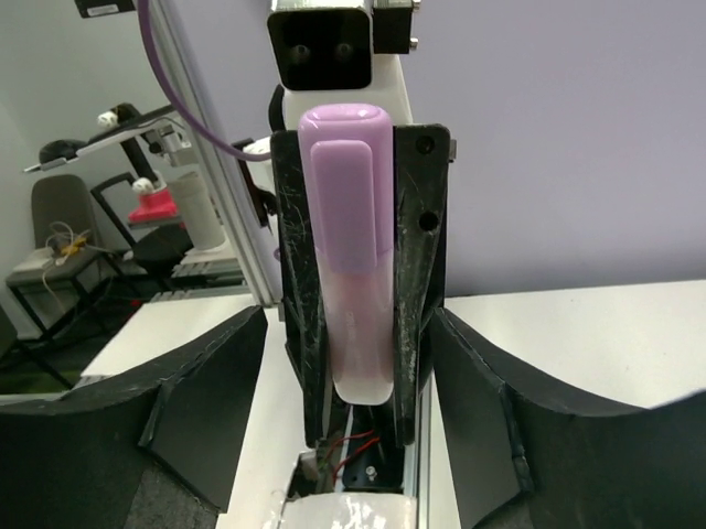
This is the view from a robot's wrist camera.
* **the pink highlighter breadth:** 2.3 cm
